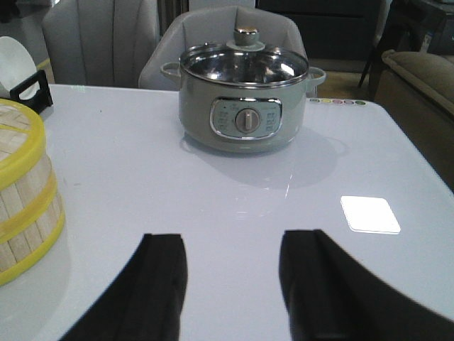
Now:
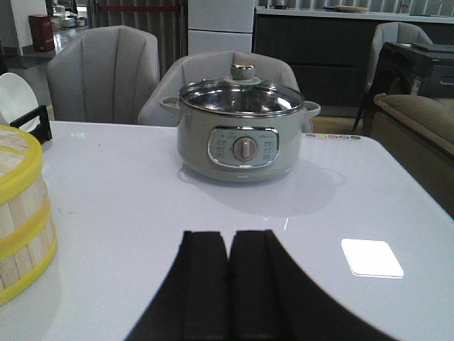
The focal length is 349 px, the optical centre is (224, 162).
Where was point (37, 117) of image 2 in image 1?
[37, 83]
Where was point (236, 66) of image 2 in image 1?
[239, 30]
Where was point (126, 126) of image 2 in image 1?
[127, 90]
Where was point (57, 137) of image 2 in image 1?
[58, 102]
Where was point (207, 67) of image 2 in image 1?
[209, 26]
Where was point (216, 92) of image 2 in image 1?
[218, 56]
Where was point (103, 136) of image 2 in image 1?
[104, 101]
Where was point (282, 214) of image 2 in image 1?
[284, 184]
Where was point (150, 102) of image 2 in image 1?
[150, 64]
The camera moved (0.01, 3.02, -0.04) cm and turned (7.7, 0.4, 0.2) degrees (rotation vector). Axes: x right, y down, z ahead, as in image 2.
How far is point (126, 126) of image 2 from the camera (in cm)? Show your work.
Match in image 1: (127, 90)
Lens distortion: small
Corrected for the turn = (127, 90) rotated by (-7.7, -0.4, -0.2) degrees = (126, 138)
Parallax in y = 138 - 126 = 12 px
Pixels from centre = 138 - 162 = -24 px
Depth = (focal length * move down - pixels from centre * move ahead) / parallax = (349 * 3.02 - (-24) * (-0.04)) / 12 = (1053.98 - 0.96) / 12 = 1053.02 / 12 = 87.8 cm
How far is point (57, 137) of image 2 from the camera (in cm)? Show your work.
Match in image 1: (58, 102)
Lens distortion: small
Corrected for the turn = (58, 102) rotated by (-7.7, -0.4, -0.2) degrees = (57, 150)
Parallax in y = 150 - 137 = 13 px
Pixels from centre = 150 - 162 = -12 px
Depth = (focal length * move down - pixels from centre * move ahead) / parallax = (349 * 3.02 - (-12) * (-0.04)) / 13 = (1053.98 - 0.48) / 13 = 1053.5 / 13 = 81.0 cm
